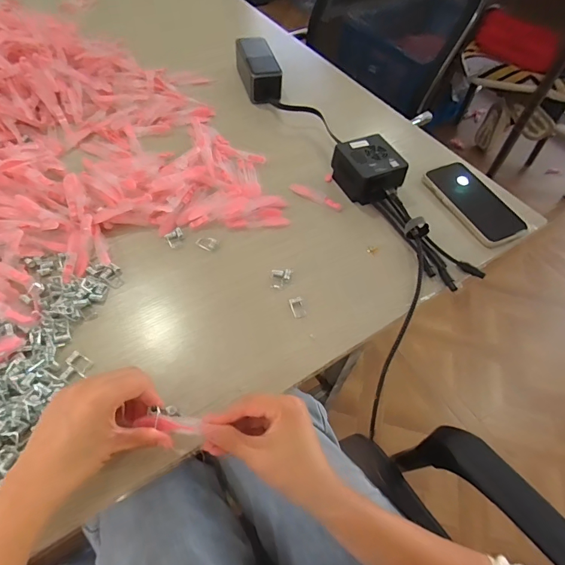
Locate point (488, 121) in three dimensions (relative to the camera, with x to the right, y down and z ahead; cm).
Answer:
(90.1, -70.5, 169.0)

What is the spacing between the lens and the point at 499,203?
0.523 metres

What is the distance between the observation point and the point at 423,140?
62.0cm

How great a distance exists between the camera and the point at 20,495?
10.31 inches

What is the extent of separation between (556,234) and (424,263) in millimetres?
1439

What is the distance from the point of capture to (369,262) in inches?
18.64

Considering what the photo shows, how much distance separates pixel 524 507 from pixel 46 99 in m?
0.830

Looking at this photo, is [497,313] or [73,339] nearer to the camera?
[73,339]

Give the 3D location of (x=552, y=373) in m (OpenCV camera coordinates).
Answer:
(0.864, 0.292, 1.237)

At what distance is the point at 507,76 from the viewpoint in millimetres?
1315

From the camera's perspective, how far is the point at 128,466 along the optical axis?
32.7cm

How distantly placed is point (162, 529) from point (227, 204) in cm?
35.3

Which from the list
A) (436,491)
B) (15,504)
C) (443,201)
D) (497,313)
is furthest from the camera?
(497,313)

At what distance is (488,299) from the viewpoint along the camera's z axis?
1321mm

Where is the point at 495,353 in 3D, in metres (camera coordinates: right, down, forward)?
(0.684, 0.227, 1.240)

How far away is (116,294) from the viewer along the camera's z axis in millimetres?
426

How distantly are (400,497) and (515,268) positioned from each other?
109.1cm

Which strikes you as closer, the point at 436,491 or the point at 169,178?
the point at 169,178

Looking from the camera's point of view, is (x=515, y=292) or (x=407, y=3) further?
(x=407, y=3)

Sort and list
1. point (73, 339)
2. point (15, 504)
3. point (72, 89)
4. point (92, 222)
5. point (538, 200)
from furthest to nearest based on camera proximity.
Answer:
point (538, 200) → point (72, 89) → point (92, 222) → point (73, 339) → point (15, 504)

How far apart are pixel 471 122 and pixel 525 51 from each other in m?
0.687

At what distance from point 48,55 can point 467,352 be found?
1.269 meters

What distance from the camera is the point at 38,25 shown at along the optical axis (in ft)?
2.025
